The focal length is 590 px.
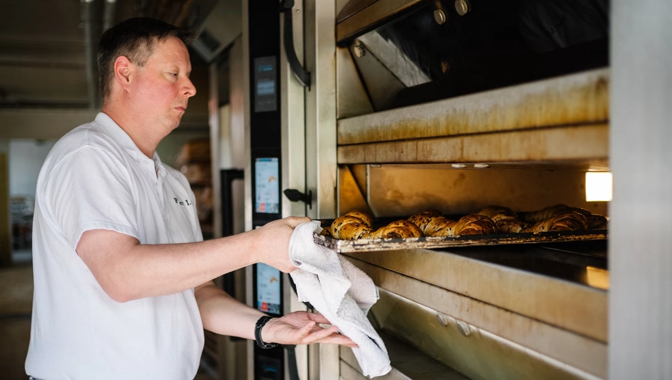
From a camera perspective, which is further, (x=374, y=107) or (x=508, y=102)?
(x=374, y=107)

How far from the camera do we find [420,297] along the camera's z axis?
1.45m

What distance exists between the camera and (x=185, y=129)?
11.8 m

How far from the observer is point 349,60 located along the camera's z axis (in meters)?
2.03

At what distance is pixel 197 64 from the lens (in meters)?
7.82

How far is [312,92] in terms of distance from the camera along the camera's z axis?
208 centimetres

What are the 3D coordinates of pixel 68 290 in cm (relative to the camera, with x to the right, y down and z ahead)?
(-71, 27, 159)

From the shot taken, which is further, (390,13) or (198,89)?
(198,89)

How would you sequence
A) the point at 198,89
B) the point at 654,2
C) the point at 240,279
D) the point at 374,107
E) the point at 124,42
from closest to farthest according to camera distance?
the point at 654,2 → the point at 124,42 → the point at 374,107 → the point at 240,279 → the point at 198,89

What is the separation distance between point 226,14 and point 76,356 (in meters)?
1.99

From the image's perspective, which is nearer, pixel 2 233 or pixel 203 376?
pixel 203 376

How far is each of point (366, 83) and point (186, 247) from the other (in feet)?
3.12

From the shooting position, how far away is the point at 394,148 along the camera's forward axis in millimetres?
1547

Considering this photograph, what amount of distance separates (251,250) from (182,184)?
0.74 m

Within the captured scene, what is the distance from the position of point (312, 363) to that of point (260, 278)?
42 centimetres

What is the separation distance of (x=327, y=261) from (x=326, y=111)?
77 centimetres

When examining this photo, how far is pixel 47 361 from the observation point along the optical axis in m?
1.61

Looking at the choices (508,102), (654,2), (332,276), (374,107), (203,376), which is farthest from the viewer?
(203,376)

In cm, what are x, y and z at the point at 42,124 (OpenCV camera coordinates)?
(-580, -129, 1189)

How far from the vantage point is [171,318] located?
5.53 feet

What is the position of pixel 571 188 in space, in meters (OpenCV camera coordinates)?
(0.85, 0.00, 2.12)

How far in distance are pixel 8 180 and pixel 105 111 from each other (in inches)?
477

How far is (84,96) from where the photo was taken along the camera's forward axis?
1118cm
